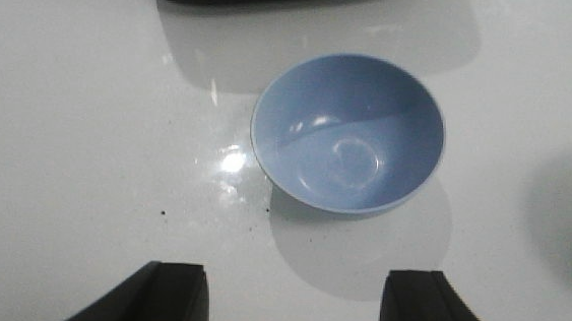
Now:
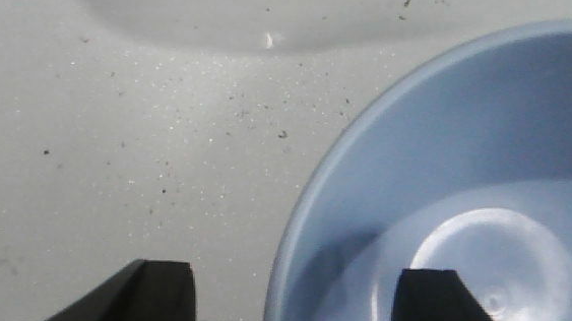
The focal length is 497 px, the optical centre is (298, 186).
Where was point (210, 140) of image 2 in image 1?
[232, 116]
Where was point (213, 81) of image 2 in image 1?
[234, 97]
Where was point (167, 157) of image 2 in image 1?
[214, 122]
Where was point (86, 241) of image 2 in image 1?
[180, 151]
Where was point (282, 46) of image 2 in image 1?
[261, 86]
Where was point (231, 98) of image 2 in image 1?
[240, 102]
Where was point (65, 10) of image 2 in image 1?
[178, 76]
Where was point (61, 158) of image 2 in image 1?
[172, 123]
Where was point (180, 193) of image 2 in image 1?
[219, 134]
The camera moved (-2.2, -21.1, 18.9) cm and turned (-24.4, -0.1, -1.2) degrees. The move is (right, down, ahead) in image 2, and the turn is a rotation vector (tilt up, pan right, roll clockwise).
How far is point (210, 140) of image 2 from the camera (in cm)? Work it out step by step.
Match in image 1: (232, 116)
Lens distortion: small
Without the rotation = (232, 116) rotated by (24.4, 0.1, 1.2) degrees = (226, -131)
Parallax in y = -131 - 140 = -271 px
Pixels from centre = -131 - 186 = -317 px
Depth = (focal length * move down - pixels from centre * move ahead) / parallax = (497 * (-21.1) - (-317) * 18.9) / (-271) = (-10486.7 - (-5991.3)) / (-271) = -4495.4 / (-271) = 16.6 cm
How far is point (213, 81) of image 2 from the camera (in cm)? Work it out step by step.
Match in image 1: (234, 97)
Lens distortion: small
Without the rotation = (234, 97) rotated by (24.4, 0.1, 1.2) degrees = (227, -158)
Parallax in y = -158 - 81 = -239 px
Pixels from centre = -158 - 186 = -344 px
Depth = (focal length * move down - pixels from centre * move ahead) / parallax = (497 * (-21.1) - (-344) * 18.9) / (-239) = (-10486.7 - (-6501.6)) / (-239) = -3985.1 / (-239) = 16.7 cm
